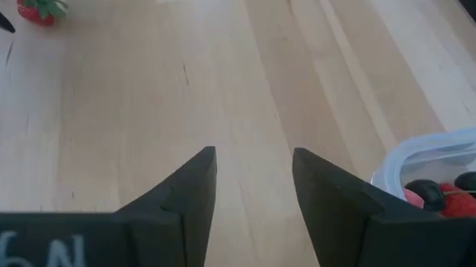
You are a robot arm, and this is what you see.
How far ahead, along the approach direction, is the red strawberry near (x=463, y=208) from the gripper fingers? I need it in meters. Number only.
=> 0.057
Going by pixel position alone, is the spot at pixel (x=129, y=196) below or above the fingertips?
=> below
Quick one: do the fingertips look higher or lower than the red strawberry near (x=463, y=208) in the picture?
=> higher
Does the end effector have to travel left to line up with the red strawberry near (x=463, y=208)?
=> no
